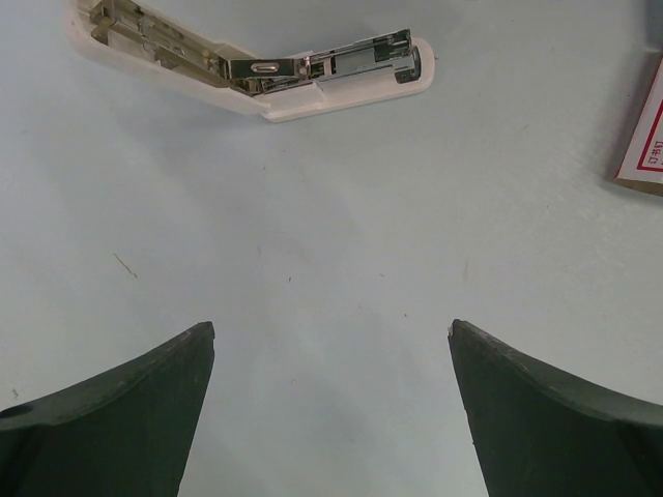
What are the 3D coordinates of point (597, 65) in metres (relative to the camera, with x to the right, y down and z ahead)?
(0.133, -0.095, 0.203)

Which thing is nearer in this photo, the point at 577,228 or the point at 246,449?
the point at 577,228

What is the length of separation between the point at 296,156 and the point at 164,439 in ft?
0.59

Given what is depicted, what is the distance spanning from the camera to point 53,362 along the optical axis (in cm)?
29.8

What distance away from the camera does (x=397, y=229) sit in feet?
0.75

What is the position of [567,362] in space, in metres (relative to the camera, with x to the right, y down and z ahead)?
(0.117, 0.056, 0.203)

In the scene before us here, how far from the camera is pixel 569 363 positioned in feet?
0.67

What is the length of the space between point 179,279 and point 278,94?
136 millimetres

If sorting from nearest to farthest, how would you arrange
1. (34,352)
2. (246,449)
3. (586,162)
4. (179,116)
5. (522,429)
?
(522,429), (586,162), (246,449), (179,116), (34,352)

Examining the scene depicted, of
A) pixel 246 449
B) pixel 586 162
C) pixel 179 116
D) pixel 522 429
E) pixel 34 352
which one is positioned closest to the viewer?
pixel 522 429

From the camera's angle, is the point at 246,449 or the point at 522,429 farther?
the point at 246,449

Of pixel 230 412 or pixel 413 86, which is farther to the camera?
pixel 230 412

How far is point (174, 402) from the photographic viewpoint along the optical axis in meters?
0.11

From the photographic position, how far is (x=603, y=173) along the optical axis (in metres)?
0.20

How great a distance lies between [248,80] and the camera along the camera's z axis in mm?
217

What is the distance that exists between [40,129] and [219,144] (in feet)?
0.52

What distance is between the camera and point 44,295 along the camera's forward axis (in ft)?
0.99

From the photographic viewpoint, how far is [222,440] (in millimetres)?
257

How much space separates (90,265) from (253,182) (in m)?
0.14

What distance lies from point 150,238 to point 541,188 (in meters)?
0.24

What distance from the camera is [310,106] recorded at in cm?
23.5

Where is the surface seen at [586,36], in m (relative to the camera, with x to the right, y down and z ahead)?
(0.129, -0.110, 0.205)

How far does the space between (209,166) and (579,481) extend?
0.25 metres
